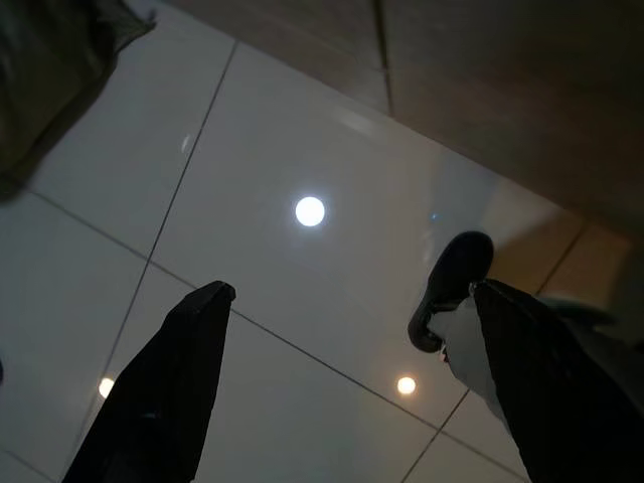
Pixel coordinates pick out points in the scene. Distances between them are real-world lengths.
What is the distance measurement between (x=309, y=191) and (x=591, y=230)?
397mm

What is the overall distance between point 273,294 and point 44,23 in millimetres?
470

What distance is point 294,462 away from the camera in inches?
28.13

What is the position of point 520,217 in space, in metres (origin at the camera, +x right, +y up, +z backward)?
(0.269, 0.036, -0.573)

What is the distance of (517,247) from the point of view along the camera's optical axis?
580 millimetres

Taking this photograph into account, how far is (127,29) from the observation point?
2.037 feet

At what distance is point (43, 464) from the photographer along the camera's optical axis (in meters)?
0.850

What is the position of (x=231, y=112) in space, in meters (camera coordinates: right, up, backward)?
(-0.147, 0.203, -0.637)

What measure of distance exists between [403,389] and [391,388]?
1.7cm

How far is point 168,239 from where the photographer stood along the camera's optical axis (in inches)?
27.57

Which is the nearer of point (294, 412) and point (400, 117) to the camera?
point (400, 117)

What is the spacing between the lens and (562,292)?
22.72 inches

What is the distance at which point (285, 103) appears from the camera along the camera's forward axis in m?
0.618

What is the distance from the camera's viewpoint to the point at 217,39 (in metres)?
0.619

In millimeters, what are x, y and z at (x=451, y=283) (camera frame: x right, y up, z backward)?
(177, -57, -589)

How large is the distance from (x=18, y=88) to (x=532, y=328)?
64.1 centimetres

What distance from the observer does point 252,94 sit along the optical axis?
24.62 inches

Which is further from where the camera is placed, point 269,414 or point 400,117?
point 269,414

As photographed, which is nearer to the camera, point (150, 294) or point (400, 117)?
point (400, 117)

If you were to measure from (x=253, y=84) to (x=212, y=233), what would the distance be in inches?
9.66

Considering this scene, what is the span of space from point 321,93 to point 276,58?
0.084 meters
